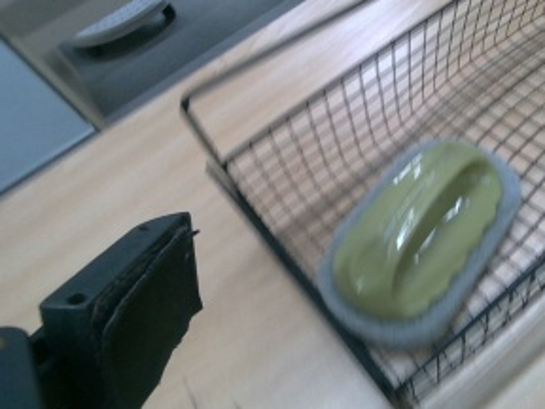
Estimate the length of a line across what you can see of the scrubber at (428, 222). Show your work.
True size ≈ 12.0 cm
Endpoints: (356, 334), (477, 148)
Size in pixels = √((477 − 356)² + (334 − 148)²) = 222 px
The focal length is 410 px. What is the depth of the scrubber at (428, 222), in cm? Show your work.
Depth = focal length × true size ÷ size in pixels = 410 × 12.0 ÷ 222 = 22.2 cm
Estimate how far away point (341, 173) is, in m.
0.29
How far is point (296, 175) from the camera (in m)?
0.30
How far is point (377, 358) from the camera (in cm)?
22.0
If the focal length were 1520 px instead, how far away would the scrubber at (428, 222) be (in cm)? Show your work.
Depth = focal length × true size ÷ size in pixels = 1520 × 12.0 ÷ 222 = 82.2 cm
